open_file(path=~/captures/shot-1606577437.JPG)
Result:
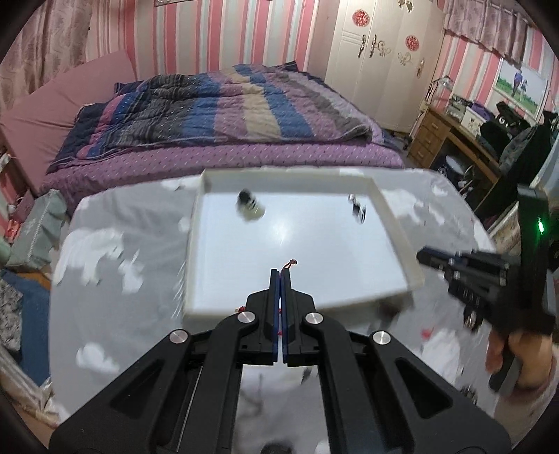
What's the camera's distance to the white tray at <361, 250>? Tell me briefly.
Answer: Maybe 32.6 centimetres.
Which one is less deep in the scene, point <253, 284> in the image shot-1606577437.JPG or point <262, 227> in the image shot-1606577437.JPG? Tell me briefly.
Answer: Closer: point <253, 284> in the image shot-1606577437.JPG
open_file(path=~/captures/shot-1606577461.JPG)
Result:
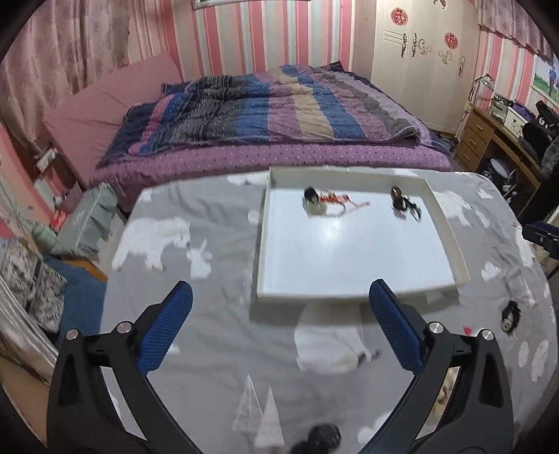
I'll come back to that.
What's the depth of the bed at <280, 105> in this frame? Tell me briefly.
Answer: The camera is 120.6 centimetres from the bed at <280, 105>.
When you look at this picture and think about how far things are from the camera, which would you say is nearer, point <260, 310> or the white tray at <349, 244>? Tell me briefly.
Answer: Point <260, 310> is the nearer one.
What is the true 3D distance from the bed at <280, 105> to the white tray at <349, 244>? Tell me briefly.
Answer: That's roughly 117.4 centimetres.
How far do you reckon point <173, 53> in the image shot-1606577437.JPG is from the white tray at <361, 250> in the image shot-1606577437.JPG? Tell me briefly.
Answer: ~281.1 centimetres
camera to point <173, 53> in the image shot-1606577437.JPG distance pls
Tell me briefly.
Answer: The camera is 171.3 centimetres from point <173, 53> in the image shot-1606577437.JPG.
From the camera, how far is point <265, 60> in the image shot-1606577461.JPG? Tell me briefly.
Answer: Looks like 208.5 centimetres.
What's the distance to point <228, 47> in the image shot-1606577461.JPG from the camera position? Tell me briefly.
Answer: Around 188.6 centimetres.
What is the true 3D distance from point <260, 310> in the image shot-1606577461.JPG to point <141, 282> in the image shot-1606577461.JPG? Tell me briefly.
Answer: About 19.3 centimetres apart.
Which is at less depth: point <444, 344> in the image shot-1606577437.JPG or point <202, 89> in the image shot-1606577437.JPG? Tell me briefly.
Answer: Closer: point <444, 344> in the image shot-1606577437.JPG
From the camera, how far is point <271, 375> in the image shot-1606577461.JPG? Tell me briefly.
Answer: Approximately 20.8 centimetres.
